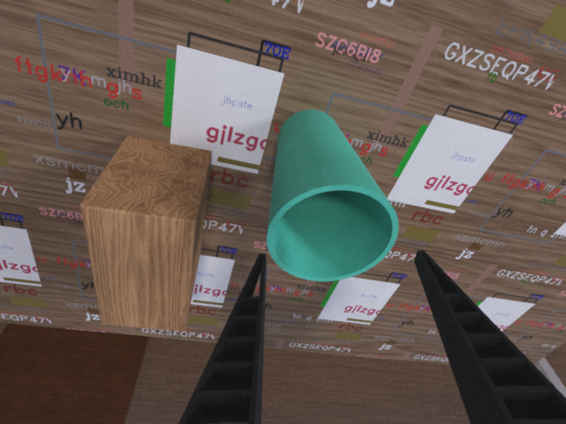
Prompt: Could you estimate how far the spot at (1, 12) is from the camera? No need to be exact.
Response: 8 inches

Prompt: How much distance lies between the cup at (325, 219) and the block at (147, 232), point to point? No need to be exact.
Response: 4 inches

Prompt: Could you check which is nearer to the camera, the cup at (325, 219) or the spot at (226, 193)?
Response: the cup at (325, 219)

